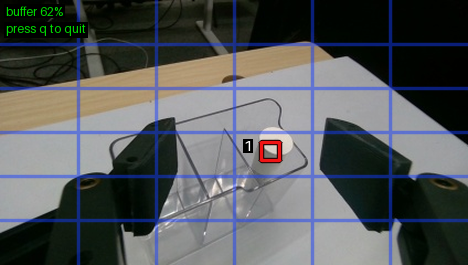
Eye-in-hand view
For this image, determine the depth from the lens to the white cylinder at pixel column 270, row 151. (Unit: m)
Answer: 0.175 m.
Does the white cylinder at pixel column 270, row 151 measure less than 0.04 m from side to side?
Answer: Yes.
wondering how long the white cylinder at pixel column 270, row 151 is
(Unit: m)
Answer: 0.040 m.
